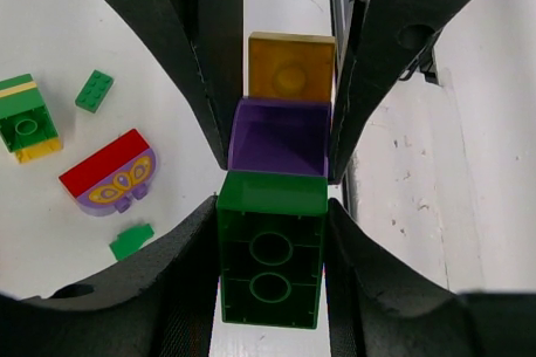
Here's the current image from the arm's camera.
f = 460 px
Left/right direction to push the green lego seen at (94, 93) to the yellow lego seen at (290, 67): right.
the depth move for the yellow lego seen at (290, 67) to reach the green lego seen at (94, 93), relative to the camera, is farther
